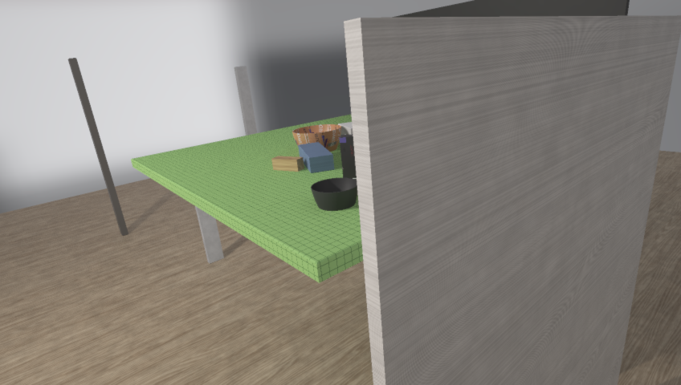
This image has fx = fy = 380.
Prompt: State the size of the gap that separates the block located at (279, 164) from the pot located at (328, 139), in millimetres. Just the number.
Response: 120

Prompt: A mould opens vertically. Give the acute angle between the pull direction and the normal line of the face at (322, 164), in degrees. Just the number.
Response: 90

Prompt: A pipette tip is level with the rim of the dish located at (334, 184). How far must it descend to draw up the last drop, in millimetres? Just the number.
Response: 33

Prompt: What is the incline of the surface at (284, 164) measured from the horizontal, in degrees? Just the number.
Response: 90

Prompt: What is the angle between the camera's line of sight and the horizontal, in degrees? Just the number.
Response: 19

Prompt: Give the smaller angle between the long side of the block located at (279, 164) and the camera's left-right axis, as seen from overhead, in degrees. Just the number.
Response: 29

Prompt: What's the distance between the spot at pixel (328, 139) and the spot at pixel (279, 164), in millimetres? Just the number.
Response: 184

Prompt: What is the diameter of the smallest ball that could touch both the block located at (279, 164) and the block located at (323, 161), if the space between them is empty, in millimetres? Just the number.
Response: 7

